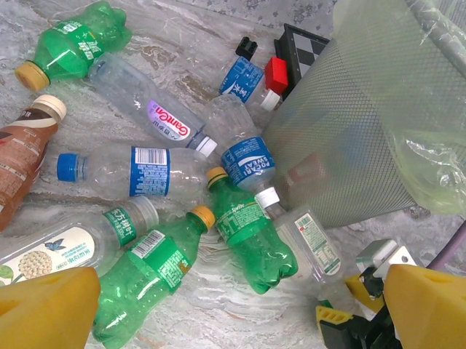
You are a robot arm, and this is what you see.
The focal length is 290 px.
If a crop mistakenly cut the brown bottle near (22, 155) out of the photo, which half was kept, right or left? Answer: right
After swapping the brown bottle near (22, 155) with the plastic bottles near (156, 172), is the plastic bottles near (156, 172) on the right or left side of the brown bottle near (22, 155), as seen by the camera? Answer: left
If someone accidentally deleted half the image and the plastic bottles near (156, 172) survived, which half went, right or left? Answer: right
